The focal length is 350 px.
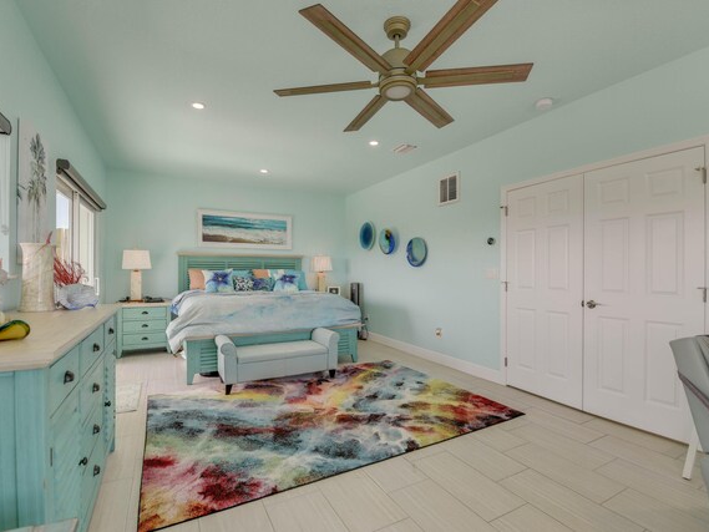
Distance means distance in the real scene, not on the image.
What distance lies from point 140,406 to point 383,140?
3492mm

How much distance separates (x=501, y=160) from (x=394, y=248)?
2092 mm

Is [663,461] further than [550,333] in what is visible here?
No

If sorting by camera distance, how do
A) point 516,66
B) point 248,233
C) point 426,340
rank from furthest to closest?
point 248,233 > point 426,340 > point 516,66

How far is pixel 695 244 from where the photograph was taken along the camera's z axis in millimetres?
2397

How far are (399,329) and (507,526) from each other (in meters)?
3.59

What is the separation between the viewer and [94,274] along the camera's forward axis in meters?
4.24

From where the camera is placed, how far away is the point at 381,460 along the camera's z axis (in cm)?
223

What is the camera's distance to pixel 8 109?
1.79m

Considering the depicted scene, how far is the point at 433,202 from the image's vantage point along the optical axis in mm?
4630

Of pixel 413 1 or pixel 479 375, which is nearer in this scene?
pixel 413 1

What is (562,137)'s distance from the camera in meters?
3.14

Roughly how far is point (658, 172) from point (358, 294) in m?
4.30

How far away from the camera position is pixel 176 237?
17.8ft

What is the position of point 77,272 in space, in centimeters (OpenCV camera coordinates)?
(-247, 5, 314)

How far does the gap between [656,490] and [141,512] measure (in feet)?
8.95

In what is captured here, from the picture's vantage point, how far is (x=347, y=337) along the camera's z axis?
445 centimetres

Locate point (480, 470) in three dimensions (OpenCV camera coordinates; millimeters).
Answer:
(759, 1232, 2135)

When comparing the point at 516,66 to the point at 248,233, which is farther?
the point at 248,233

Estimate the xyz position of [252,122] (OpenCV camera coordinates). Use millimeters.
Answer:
(-993, -1395, 3430)

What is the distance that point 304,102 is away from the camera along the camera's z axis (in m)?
3.00

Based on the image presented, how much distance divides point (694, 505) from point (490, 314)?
2.14m

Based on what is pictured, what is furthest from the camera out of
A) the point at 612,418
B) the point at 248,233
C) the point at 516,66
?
the point at 248,233
